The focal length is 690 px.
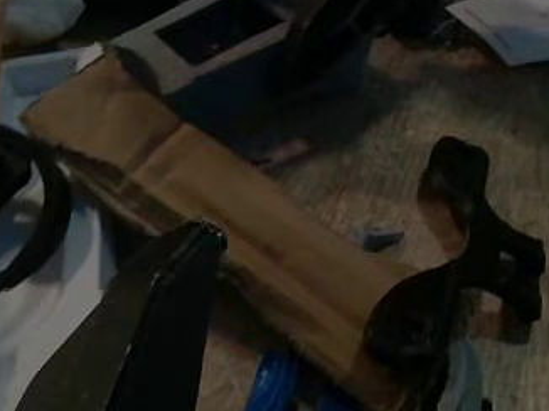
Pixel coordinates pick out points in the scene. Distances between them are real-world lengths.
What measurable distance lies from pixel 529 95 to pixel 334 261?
0.129 meters

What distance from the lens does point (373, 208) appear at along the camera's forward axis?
0.232 m

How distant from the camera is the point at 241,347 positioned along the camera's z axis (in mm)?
200

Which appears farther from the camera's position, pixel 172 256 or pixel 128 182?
pixel 128 182

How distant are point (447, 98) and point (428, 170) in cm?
5.0

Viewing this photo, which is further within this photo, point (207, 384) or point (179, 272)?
point (207, 384)

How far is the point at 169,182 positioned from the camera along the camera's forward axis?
0.736ft

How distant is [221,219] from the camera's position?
0.214 metres

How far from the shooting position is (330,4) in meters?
0.235

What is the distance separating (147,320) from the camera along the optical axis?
84mm

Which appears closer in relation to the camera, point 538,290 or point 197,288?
point 197,288

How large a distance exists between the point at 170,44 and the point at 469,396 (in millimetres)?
156

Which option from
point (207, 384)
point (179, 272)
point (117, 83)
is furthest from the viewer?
point (117, 83)

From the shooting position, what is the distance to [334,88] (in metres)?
0.274

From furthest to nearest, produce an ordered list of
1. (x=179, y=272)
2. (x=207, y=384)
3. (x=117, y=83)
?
(x=117, y=83)
(x=207, y=384)
(x=179, y=272)

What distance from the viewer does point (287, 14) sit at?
25.4 cm

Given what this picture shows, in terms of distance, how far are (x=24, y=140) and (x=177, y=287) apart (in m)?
0.158

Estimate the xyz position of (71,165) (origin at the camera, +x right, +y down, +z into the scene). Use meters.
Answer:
(-0.064, -0.013, 0.229)

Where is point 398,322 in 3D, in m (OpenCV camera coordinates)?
(0.032, 0.030, 0.176)

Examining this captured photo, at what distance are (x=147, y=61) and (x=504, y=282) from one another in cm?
13.9

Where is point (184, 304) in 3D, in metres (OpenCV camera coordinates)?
(-0.012, 0.013, 0.094)

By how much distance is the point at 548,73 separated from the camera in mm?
280

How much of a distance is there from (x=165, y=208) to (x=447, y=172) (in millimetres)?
92
